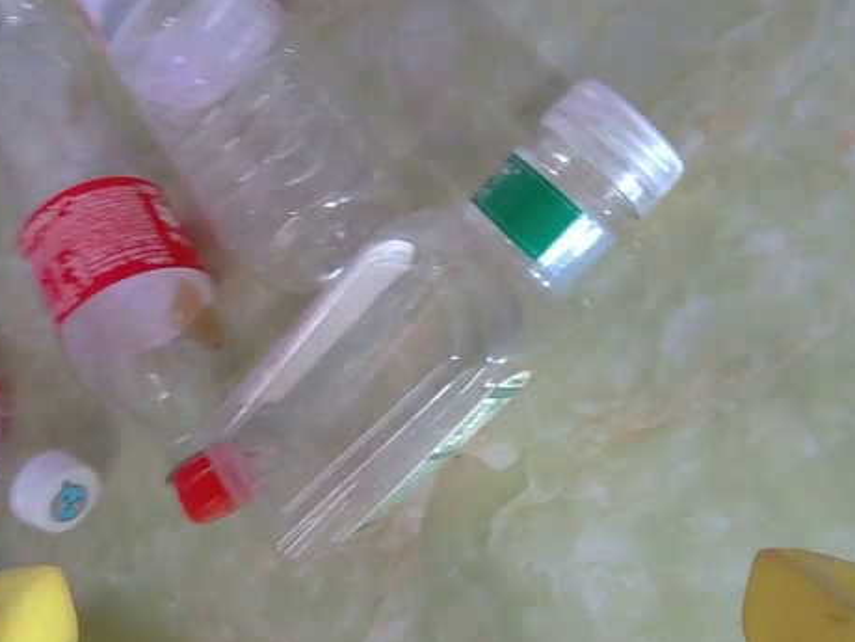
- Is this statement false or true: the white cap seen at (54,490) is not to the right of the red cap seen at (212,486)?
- True.
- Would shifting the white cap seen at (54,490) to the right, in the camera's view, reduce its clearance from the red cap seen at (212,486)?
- Yes.
